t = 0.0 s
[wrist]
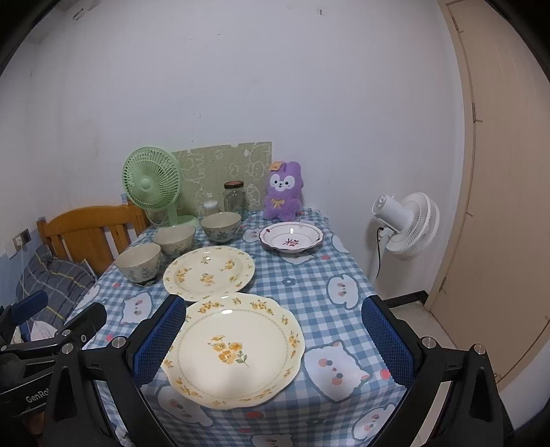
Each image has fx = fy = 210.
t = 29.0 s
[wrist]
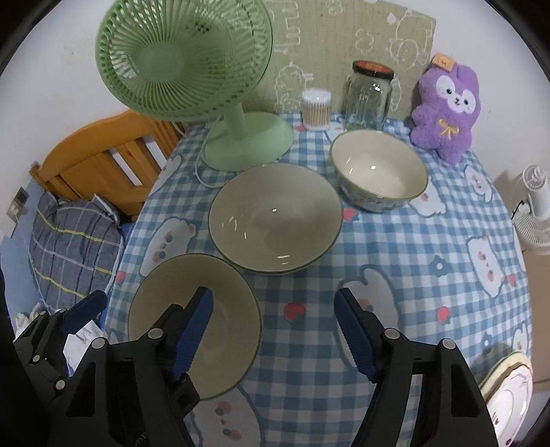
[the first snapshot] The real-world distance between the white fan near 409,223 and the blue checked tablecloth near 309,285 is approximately 53.6 centimetres.
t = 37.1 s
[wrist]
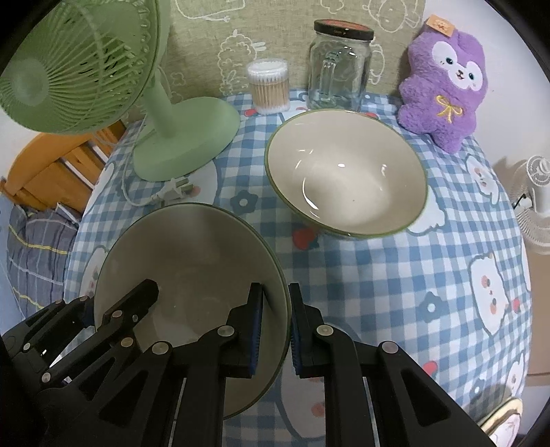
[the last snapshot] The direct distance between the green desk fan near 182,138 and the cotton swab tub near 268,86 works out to 13.0 centimetres.
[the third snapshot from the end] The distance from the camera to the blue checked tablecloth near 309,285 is 42.8 centimetres.
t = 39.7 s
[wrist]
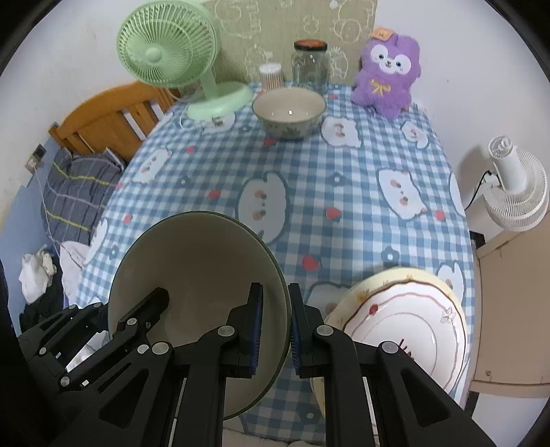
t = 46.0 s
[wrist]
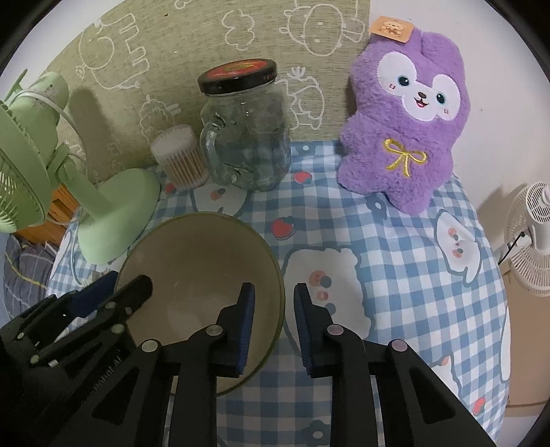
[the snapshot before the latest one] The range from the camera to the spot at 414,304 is 19.0 centimetres.
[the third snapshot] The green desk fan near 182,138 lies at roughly 23.7 centimetres from the camera.
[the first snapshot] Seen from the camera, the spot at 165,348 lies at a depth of 8.1 centimetres.
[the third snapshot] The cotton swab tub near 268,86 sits 22.4 centimetres from the camera.
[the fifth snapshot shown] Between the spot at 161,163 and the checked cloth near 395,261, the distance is 28.2 centimetres.
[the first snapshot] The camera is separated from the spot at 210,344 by 29.5 centimetres.
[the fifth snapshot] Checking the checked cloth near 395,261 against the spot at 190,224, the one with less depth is the spot at 190,224.
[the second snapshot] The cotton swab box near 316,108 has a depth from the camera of 31.4 centimetres.
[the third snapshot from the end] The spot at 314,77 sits 20.3 centimetres from the camera.
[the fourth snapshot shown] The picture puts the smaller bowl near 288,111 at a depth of 34.7 centimetres.
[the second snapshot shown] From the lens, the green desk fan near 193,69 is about 14.7 centimetres away.
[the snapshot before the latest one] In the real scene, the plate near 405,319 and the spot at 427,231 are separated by 15.0 centimetres, point to point.
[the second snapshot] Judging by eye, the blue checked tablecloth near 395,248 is 23.0 centimetres from the camera.
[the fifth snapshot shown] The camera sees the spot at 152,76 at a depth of 17.8 centimetres.
